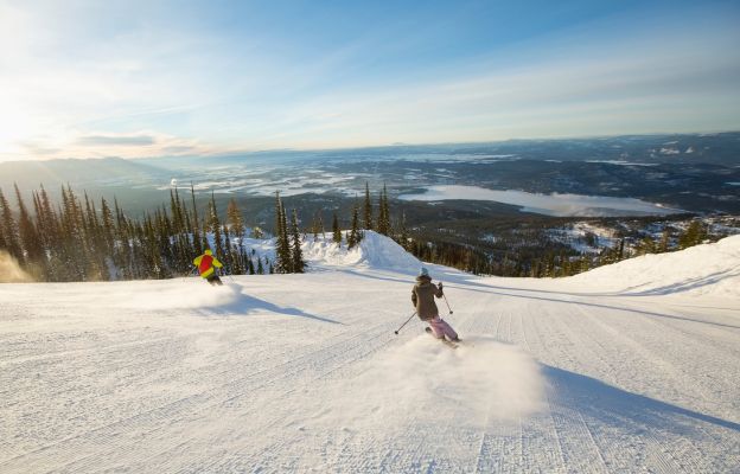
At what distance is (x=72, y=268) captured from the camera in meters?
61.2

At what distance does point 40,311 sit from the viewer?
24.6 ft

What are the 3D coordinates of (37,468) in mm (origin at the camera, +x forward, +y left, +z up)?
(2963, 3040, -2119)

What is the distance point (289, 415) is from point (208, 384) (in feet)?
5.28

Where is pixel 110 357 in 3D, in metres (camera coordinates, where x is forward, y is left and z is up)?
(5.42, 4.33, -2.01)

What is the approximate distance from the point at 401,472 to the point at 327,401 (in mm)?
1583

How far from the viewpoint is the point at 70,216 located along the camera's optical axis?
62844mm

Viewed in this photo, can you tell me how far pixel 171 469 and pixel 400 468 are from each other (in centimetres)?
214

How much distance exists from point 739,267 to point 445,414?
18708 mm

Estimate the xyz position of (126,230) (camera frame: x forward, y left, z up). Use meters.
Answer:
(70.94, 53.32, 1.43)

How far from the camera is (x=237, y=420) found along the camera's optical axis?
12.8 ft

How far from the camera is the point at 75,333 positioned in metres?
6.21

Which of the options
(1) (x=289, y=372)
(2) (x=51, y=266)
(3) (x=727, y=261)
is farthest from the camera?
(2) (x=51, y=266)

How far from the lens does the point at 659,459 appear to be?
3.45 meters

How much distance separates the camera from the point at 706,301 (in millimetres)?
12930

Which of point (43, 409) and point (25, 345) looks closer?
point (43, 409)

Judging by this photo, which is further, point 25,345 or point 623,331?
point 623,331

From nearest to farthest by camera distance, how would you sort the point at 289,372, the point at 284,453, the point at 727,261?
1. the point at 284,453
2. the point at 289,372
3. the point at 727,261

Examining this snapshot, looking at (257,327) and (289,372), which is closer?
(289,372)

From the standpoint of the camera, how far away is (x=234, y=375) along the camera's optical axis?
5.17m

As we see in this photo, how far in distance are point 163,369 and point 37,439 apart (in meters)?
1.84

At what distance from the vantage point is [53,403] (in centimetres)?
400

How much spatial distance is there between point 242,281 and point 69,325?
28.8 ft
